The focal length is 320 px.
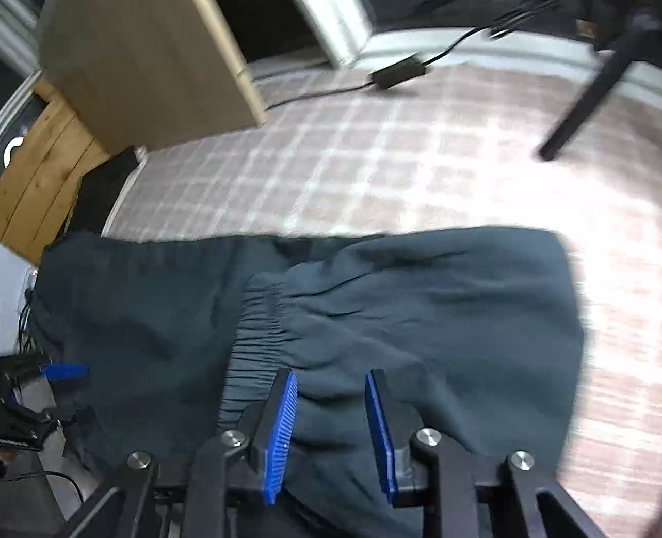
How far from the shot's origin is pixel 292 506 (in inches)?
5.45

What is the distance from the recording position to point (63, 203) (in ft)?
1.897

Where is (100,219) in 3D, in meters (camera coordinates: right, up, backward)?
(-0.385, 0.092, -0.427)

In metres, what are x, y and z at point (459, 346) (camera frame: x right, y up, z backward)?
(0.064, -0.037, -0.146)

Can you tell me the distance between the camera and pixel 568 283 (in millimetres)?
136

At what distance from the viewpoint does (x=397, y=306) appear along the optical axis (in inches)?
6.58

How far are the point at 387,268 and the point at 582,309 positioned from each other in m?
0.117

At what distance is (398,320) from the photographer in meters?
0.164

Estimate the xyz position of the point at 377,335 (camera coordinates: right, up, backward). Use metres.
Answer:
(0.025, -0.035, -0.163)

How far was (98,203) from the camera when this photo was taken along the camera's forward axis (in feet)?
1.367

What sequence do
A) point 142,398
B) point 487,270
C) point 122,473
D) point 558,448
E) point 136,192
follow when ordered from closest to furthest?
point 122,473 → point 558,448 → point 487,270 → point 142,398 → point 136,192

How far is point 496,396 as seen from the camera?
0.129 m

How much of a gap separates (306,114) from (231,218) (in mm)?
137

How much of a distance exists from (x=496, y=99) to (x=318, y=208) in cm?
18.5

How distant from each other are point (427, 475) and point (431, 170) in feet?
0.665

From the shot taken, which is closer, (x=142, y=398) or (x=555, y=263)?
(x=555, y=263)

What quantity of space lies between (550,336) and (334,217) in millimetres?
170

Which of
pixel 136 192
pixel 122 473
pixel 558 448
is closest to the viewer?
pixel 122 473

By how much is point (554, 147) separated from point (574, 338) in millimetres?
136

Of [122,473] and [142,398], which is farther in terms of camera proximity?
[142,398]

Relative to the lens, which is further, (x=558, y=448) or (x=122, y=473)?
(x=558, y=448)

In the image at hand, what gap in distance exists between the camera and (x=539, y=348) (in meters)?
0.131

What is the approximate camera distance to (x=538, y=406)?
119 mm
